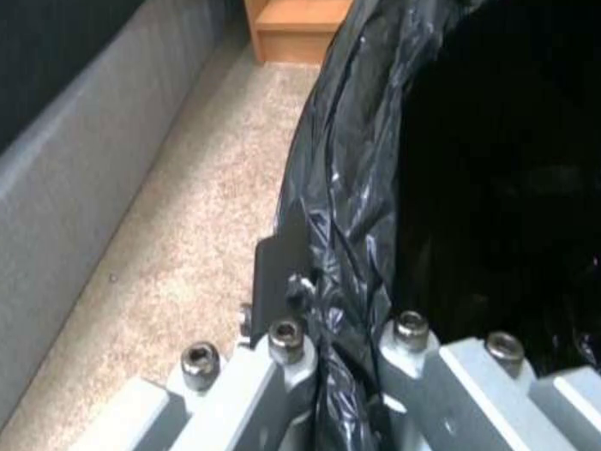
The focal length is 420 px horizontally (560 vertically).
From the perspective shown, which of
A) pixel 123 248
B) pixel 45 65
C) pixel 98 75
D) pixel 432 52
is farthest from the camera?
pixel 123 248

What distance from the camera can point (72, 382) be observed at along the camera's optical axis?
0.504 meters

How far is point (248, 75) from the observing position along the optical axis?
830 mm

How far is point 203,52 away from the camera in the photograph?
0.866 metres

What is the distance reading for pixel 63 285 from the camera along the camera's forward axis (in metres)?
0.545

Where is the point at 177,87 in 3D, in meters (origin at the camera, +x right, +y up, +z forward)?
(-0.234, 0.197, 0.779)

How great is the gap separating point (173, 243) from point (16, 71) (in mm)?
261

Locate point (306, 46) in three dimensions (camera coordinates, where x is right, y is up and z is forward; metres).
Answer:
(0.011, 0.253, 0.795)

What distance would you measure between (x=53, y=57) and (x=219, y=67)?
16.34 inches

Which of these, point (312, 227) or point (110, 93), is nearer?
point (312, 227)

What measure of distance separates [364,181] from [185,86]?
0.764 metres

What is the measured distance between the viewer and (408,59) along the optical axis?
11.6 centimetres

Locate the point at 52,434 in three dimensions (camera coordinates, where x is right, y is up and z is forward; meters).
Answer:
(-0.295, -0.187, 0.468)

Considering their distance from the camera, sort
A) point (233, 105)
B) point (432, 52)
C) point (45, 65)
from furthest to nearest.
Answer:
point (233, 105), point (45, 65), point (432, 52)

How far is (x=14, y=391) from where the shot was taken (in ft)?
1.607

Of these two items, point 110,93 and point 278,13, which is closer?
point 110,93

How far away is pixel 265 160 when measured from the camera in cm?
67.8

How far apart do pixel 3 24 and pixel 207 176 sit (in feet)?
1.076

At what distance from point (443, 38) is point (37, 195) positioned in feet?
1.675

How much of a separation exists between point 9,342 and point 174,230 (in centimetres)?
24.5

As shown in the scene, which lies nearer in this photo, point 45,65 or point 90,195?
point 45,65

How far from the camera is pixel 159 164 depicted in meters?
0.724

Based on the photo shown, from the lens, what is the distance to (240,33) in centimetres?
92.3
